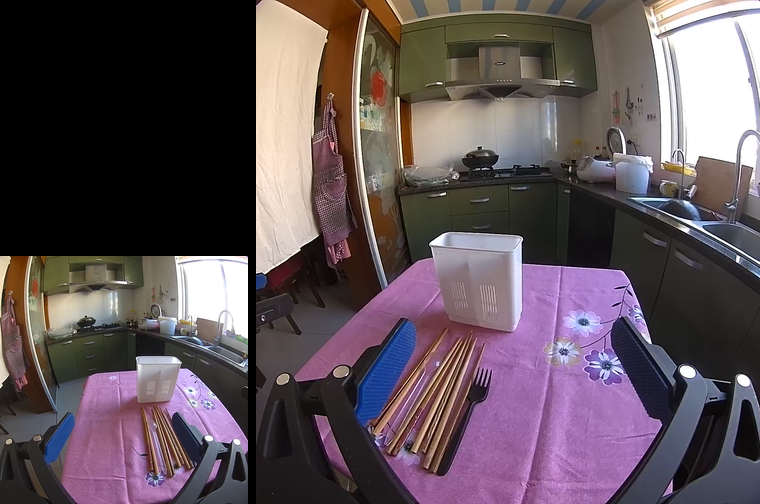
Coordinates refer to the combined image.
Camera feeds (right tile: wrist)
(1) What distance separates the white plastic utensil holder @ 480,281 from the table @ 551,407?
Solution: around 21.3 centimetres
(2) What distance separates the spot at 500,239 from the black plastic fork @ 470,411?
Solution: around 26.3 centimetres
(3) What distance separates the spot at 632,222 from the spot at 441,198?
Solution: around 139.5 centimetres
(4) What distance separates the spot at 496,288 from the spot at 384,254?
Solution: around 135.0 centimetres
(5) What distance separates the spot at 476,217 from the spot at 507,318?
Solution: around 157.2 centimetres
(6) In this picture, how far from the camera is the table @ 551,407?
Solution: around 25.6 centimetres
